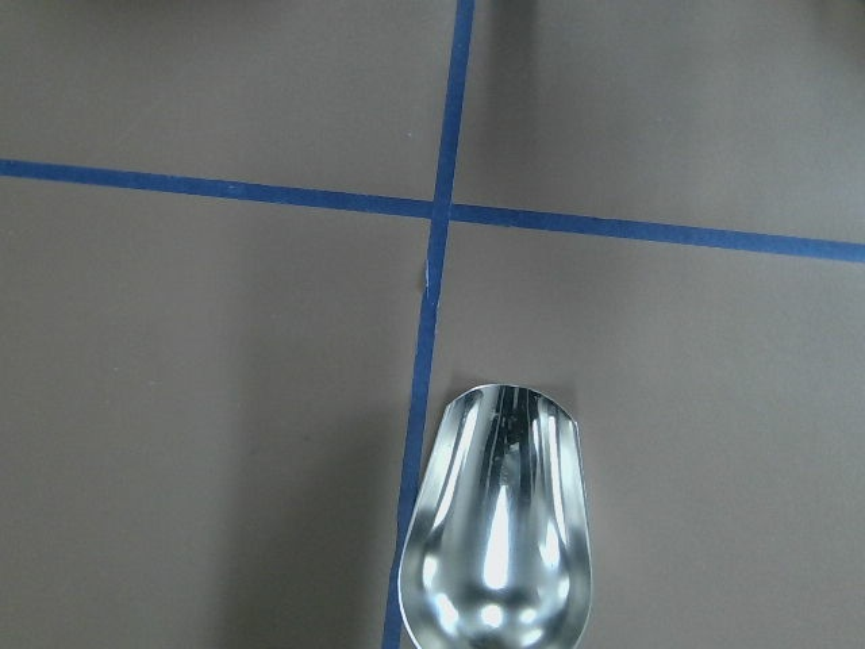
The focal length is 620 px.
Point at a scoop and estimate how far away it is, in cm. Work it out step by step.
Location: (500, 542)
Edges: (412, 516), (587, 516)
Size in pixels = 587 - 412 = 175 px
Actual size ≈ 9.2 cm
Depth = focal length × actual size / size in pixels = 620 × 9.2 / 175 = 32.6 cm
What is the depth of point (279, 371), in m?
0.362
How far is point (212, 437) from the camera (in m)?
0.365
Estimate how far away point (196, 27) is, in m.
0.366
